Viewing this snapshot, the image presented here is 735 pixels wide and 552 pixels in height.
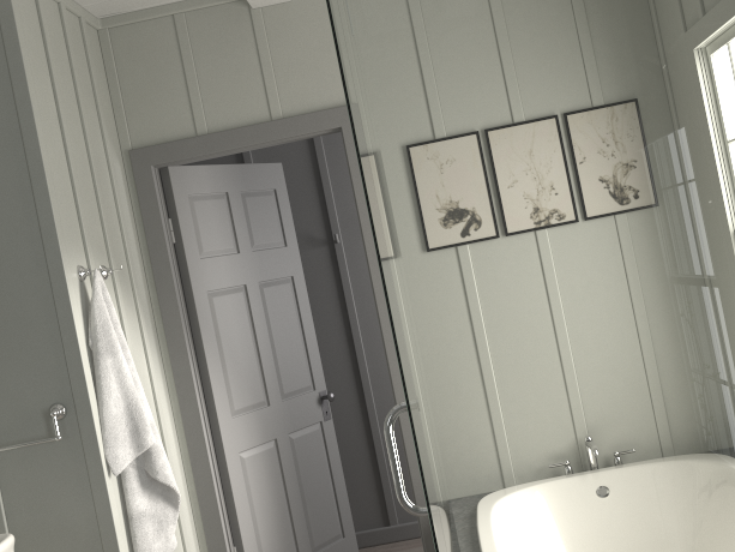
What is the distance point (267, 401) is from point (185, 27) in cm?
172

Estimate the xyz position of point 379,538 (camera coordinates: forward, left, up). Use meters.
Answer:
(5.83, -0.06, -1.44)

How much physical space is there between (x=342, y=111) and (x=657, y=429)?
10.1 feet

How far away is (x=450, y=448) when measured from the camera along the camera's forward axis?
64.7 inches

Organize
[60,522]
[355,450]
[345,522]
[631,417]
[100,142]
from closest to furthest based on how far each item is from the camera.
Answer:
[631,417] → [60,522] → [100,142] → [345,522] → [355,450]

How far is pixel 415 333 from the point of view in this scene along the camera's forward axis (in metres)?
1.64

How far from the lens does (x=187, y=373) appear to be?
456 centimetres

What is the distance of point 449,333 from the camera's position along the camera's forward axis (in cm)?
164

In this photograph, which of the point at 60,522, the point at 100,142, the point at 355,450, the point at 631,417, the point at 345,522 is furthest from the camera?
the point at 355,450

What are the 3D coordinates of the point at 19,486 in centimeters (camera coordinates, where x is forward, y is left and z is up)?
(359, 117, -71)

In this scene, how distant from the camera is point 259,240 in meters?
5.05

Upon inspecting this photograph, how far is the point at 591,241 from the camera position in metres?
1.63

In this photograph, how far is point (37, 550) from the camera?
11.8 feet

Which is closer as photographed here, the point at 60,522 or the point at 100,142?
the point at 60,522

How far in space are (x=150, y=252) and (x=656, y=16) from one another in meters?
3.27

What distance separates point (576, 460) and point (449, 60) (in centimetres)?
65

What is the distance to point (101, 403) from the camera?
3.62 meters

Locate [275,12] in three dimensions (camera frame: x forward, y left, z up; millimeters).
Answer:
(4544, 395, 1131)

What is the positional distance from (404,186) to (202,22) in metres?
3.17

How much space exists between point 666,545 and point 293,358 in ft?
11.8

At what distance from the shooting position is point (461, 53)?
1.63m

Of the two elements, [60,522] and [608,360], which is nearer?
[608,360]

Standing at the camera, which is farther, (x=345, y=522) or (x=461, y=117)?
(x=345, y=522)
